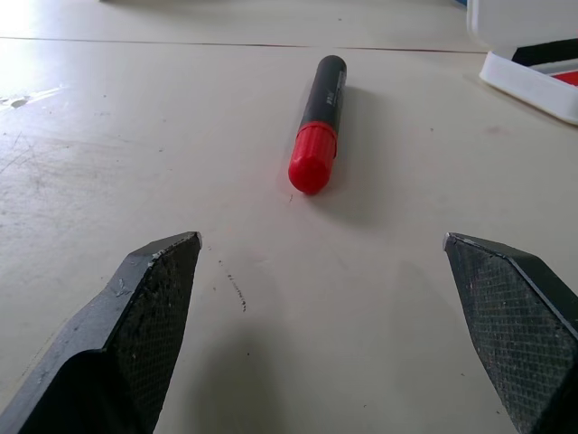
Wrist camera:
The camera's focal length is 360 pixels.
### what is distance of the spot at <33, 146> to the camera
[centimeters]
It's roughly 17.1 cm from the lens.

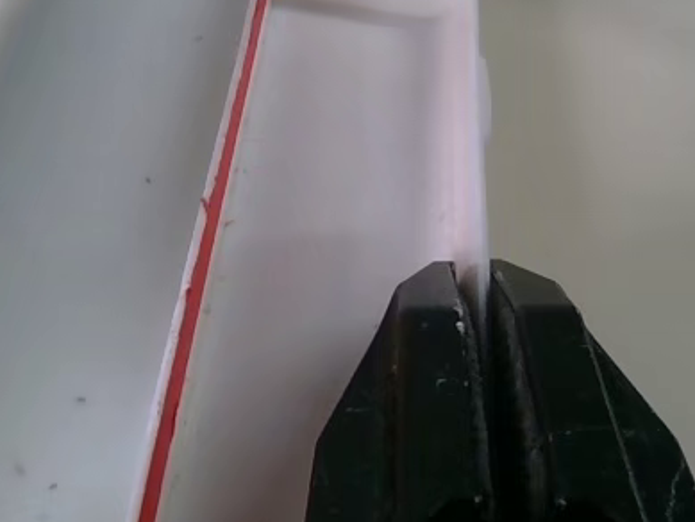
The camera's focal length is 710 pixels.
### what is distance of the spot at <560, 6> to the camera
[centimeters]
It's roughly 14.1 cm from the lens.

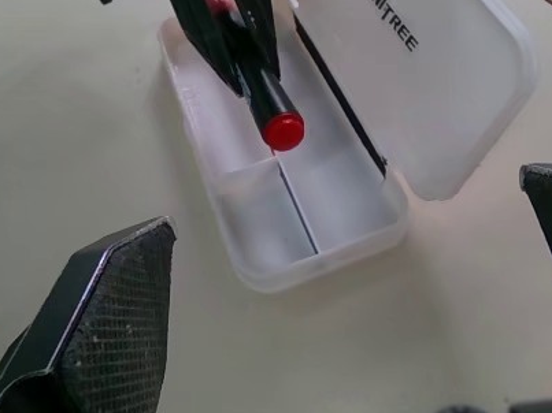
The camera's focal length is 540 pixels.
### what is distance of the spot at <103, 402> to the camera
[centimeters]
It's roughly 6.9 cm from the lens.

